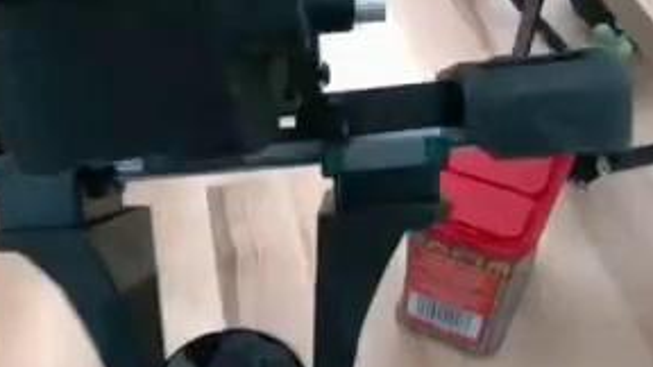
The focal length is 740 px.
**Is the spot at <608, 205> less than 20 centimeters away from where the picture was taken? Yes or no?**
no

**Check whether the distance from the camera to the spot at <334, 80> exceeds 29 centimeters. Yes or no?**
yes

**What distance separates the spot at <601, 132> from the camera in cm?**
16.0

